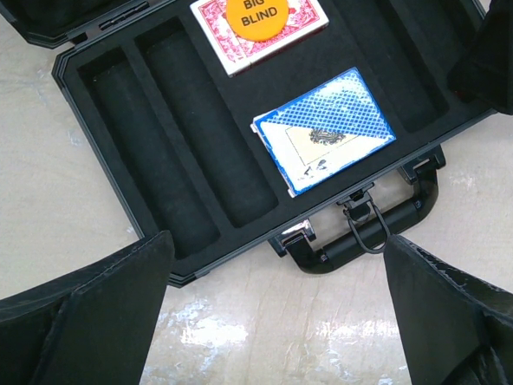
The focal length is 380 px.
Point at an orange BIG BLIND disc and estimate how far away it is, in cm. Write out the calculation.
Location: (257, 9)
Edges: (226, 10), (288, 10)
Size in the image = 288 − 226 = 62 px
Actual size ≈ 4.8 cm
Depth = focal length × actual size ÷ size in the image = 380 × 4.8 ÷ 62 = 29.4 cm
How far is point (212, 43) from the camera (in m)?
0.293
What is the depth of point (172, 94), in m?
0.317
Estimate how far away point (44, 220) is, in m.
0.343
